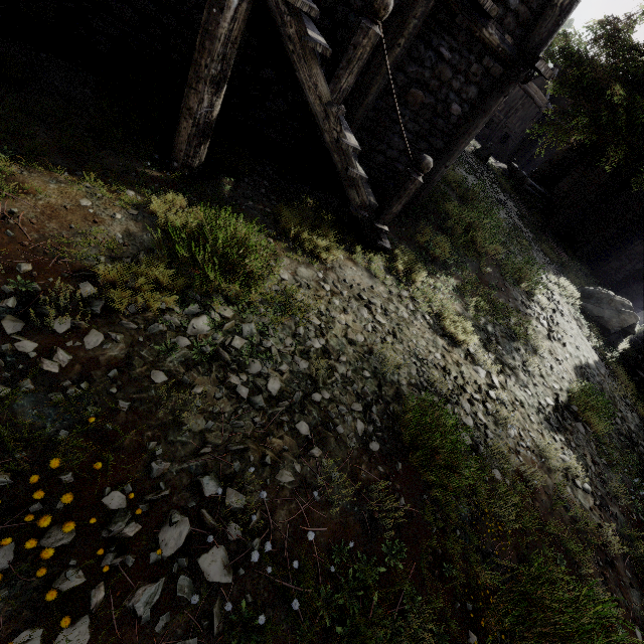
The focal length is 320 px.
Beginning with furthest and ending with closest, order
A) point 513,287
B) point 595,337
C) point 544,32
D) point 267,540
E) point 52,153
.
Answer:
1. point 595,337
2. point 513,287
3. point 544,32
4. point 52,153
5. point 267,540

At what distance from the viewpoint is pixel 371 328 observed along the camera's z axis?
4.95 metres

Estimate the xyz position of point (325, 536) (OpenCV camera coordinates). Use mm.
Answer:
(30, 1853, 2777)

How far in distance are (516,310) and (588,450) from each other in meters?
3.35

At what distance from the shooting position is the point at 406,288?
6.26m

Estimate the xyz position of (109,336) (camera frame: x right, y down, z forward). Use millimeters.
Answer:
(-1881, 129, 2846)

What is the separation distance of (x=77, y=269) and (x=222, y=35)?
3089mm

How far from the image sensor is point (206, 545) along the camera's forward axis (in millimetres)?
2281

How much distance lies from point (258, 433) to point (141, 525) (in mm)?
1094

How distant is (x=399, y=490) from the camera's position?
3.45m

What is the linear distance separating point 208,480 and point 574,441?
6.85m

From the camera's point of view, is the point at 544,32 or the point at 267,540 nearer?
the point at 267,540

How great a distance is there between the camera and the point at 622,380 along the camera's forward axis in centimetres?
962

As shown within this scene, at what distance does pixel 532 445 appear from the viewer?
532 centimetres

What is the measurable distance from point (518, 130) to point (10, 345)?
40.9 metres

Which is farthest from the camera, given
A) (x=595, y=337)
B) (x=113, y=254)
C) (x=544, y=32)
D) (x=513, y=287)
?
(x=595, y=337)

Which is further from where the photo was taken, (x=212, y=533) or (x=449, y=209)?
(x=449, y=209)

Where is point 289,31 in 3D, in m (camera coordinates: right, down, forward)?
(-0.39, -3.43, 3.81)

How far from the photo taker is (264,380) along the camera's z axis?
3396 mm

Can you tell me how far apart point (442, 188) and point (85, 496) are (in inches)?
433

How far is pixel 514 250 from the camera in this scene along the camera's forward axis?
36.4ft

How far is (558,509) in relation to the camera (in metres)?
4.66

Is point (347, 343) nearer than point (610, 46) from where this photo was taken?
Yes
